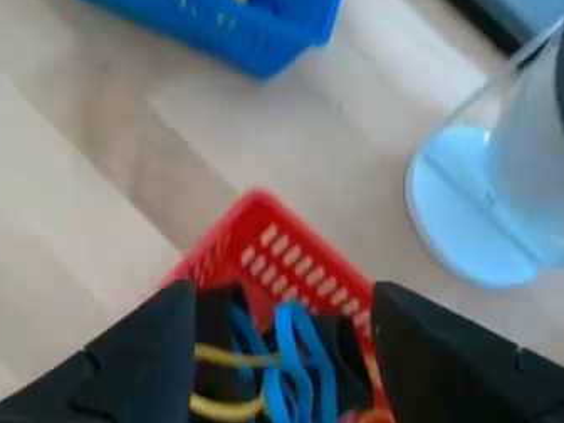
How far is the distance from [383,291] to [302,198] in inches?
8.22

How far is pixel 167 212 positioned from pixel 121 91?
7.4 centimetres

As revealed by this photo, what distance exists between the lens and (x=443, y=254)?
0.32 meters

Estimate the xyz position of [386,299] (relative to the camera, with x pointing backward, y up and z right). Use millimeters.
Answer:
(-101, -16, 19)

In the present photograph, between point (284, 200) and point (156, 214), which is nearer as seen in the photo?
point (156, 214)

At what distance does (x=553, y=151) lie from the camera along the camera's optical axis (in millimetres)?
227

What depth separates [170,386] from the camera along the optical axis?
78 mm

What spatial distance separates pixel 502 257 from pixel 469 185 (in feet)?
0.15

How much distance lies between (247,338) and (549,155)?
148 mm

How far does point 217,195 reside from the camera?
293mm

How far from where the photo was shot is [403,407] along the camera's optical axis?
94 mm

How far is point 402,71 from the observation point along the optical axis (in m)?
0.38

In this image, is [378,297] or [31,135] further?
[31,135]

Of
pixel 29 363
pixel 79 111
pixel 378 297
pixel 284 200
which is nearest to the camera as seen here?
pixel 378 297

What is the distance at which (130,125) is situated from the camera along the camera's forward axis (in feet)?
0.95

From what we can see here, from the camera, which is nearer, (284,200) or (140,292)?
(140,292)

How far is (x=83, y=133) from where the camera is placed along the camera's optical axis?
27.7cm

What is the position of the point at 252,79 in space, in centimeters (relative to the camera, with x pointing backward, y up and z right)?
(-32.9, 7.9, -1.8)

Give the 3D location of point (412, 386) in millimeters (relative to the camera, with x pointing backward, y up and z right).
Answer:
(-90, -28, 21)

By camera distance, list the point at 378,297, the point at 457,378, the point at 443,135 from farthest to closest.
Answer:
1. the point at 443,135
2. the point at 378,297
3. the point at 457,378

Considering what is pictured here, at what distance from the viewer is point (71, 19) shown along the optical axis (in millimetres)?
299

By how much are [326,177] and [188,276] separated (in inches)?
5.07
